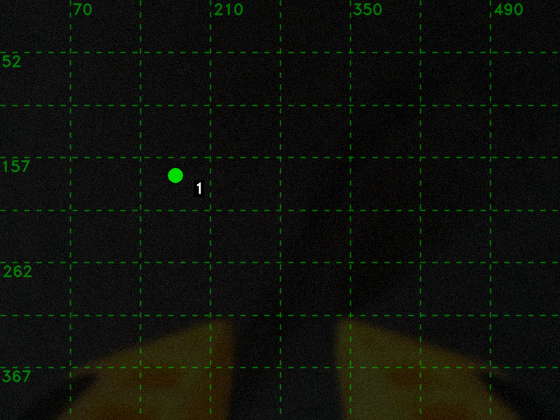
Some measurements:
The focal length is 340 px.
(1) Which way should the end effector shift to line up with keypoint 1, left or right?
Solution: With the gripper as reference, keypoint 1 sits to the left.
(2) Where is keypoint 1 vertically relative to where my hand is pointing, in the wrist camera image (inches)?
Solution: In the eye-in-hand camera, the up/down gap between the gripper's aim and keypoint 1 is 1.0 inches up.
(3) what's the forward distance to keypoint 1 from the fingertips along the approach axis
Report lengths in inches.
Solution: Moving straight along its axis, the tool tip reaches the level of keypoint 1 after 2.2 inches.
